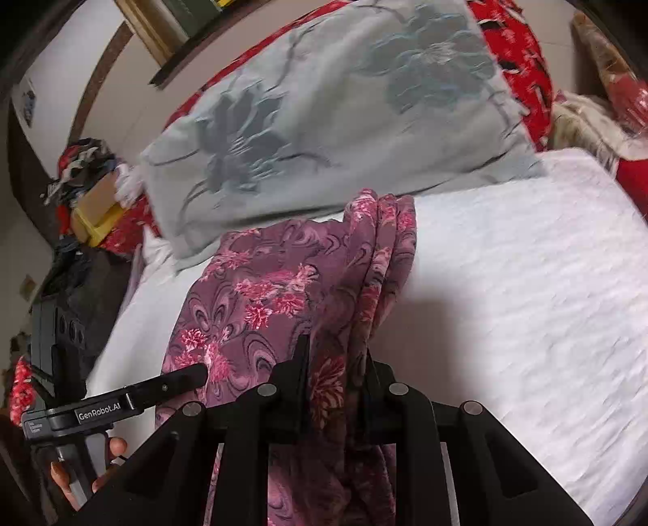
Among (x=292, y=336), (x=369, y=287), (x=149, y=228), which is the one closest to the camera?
(x=369, y=287)

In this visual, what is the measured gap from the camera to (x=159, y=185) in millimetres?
352

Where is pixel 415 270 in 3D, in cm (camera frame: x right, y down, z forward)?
(7.6, -0.5, 20.8)

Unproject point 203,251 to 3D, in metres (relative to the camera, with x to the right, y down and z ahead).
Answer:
(-0.226, -0.044, 0.417)

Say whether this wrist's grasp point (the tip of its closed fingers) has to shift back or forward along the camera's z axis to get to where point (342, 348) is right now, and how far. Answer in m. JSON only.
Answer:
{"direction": "back", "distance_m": 0.032}

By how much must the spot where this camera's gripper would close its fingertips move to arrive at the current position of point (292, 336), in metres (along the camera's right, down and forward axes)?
(-0.022, 0.000, 0.017)

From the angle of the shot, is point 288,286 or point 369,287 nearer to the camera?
point 369,287

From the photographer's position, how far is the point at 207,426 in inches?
2.50

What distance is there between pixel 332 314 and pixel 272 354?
0.060m

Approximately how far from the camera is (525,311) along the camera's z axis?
0.135 metres

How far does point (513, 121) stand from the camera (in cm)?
18.3

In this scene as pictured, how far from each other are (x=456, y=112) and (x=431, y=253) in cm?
15.7

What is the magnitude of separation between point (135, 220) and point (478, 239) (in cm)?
92.7

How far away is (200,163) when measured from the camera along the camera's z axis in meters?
0.318

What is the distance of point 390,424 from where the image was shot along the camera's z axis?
6.8cm

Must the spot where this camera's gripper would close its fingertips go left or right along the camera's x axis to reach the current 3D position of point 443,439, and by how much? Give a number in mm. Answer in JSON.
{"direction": "right", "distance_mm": 39}

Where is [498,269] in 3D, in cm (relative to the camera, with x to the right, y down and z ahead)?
(13.7, -0.5, 16.6)

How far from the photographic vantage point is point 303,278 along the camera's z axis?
17.7cm

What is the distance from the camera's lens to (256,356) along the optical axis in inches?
5.89

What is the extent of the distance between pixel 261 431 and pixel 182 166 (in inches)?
16.06

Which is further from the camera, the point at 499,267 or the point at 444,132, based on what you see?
the point at 444,132

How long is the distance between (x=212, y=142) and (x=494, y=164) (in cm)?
36.8

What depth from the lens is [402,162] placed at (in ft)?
0.794

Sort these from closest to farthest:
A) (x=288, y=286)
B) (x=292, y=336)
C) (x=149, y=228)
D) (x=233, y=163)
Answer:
(x=292, y=336) < (x=288, y=286) < (x=233, y=163) < (x=149, y=228)

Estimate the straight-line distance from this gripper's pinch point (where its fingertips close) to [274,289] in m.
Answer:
0.070

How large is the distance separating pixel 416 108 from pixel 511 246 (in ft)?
0.540

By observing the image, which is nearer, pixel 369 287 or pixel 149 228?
pixel 369 287
